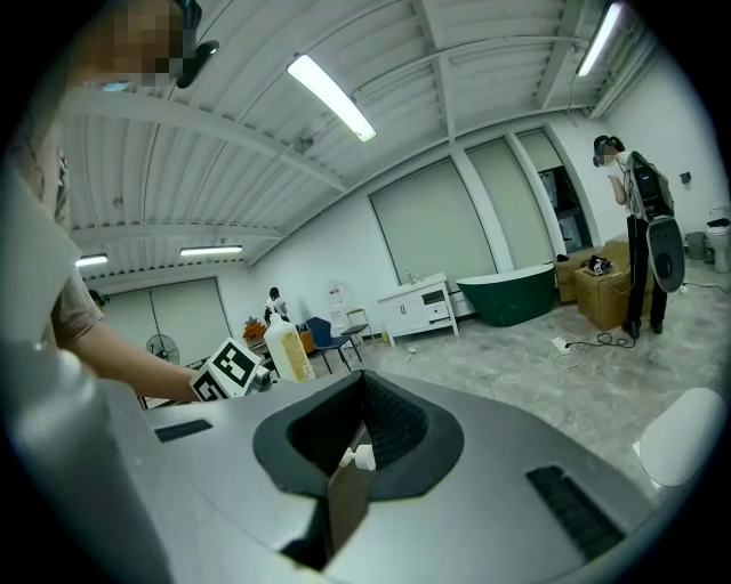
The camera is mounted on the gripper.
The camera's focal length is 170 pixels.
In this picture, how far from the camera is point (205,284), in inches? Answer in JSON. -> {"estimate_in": 137.5}
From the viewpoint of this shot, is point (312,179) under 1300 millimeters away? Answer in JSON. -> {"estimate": false}
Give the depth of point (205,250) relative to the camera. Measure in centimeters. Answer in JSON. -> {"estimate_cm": 241.0}
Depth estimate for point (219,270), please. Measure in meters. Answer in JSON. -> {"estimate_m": 3.808}
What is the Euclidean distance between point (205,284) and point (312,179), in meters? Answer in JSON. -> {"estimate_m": 3.774}
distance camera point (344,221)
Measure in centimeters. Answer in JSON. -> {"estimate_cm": 324.3}
